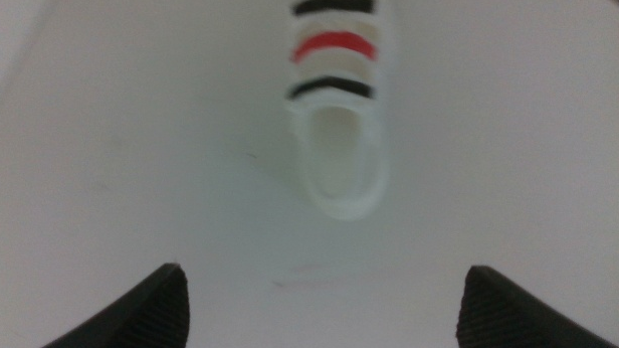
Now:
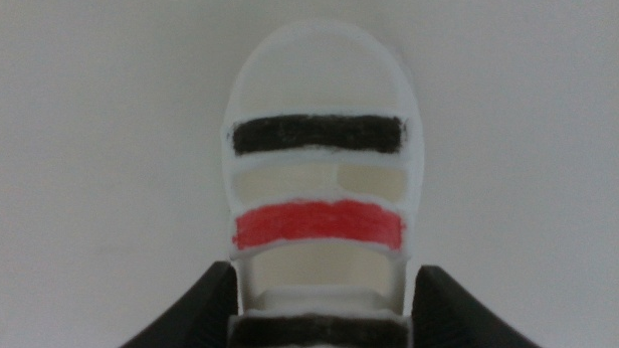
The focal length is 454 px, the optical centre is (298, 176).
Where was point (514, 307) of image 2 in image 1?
[458, 191]
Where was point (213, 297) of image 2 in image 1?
on the gripper
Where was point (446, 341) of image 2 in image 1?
on the gripper
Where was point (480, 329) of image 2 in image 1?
on the gripper
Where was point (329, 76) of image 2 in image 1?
out of view
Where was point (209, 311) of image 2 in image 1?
on the gripper
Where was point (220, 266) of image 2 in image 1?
on the gripper
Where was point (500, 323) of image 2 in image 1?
on the gripper
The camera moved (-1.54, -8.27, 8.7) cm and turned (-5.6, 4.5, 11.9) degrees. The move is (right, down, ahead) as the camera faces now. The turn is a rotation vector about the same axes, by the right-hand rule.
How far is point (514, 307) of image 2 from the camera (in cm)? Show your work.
In image 1: (458, 191)
Lens distortion: small
Corrected for the turn = (458, 191) rotated by (5.6, -4.5, -11.9) degrees = (415, 118)
Disparity in y = 118 − 307 = -189 px
Pixels from centre = 118 − 176 = -58 px
Depth = (focal length × move down − pixels from centre × move ahead) ÷ disparity = (454 × (-8.27) − (-58) × 8.7) ÷ (-189) = (-3754.58 − (-504.6)) ÷ (-189) = -3249.98 ÷ (-189) = 17.2 cm
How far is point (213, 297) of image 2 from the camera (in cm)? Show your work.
In image 1: it moves with the camera, so can't triangulate
Depth ≈ 9.6 cm
